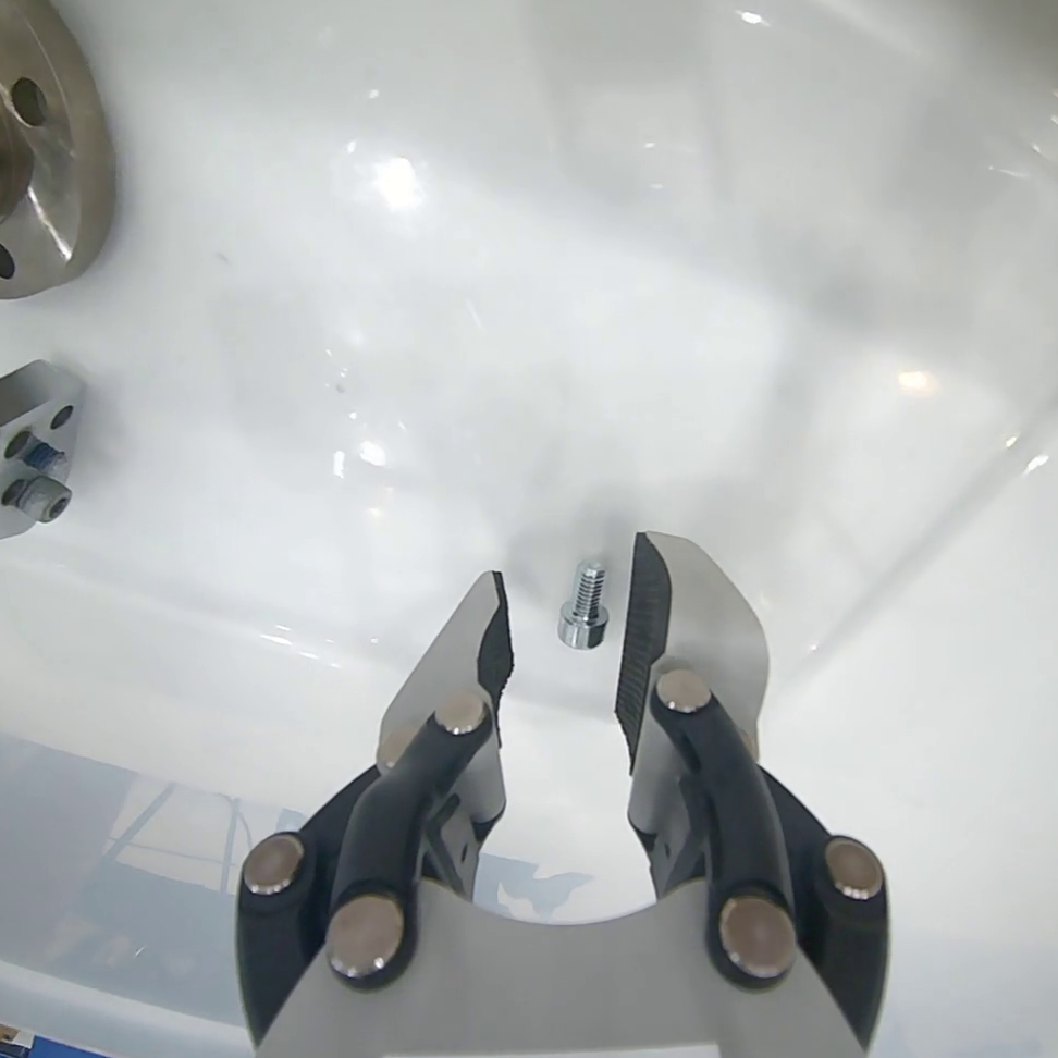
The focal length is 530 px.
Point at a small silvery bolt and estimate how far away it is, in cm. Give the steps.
Pixel: (581, 607)
Opposite edges: (579, 649), (592, 559)
Apparent size = √((592 − 579)² + (649 − 559)²) = 91 px
Actual size ≈ 2.6 cm
Depth = focal length × actual size / apparent size = 530 × 2.6 / 91 = 15.1 cm
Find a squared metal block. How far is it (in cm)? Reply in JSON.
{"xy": [17, 446], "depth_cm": 10.3}
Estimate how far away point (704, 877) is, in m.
0.07
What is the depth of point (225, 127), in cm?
8.3
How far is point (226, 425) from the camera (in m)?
0.12
